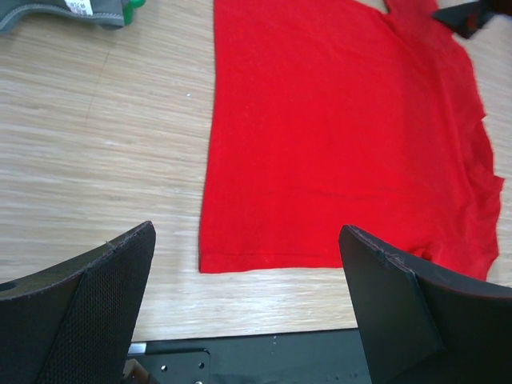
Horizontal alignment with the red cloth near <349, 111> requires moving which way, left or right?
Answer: right
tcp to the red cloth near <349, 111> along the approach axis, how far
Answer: 0.348 m along the approach axis.
